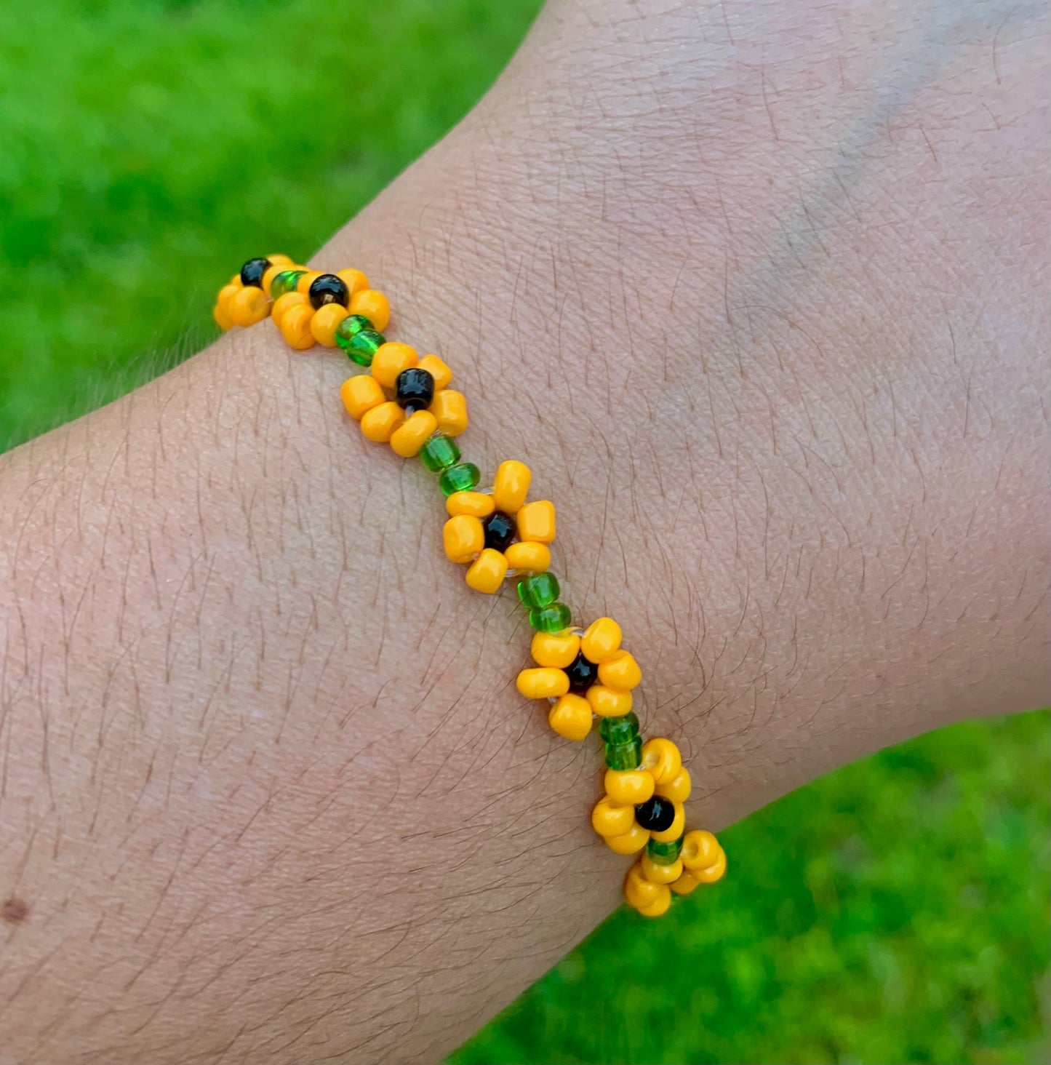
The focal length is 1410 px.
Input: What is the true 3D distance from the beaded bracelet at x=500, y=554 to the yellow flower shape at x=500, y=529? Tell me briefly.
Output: I get 0.2 cm.
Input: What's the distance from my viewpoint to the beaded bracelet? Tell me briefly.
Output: The beaded bracelet sits about 10.7 cm away.
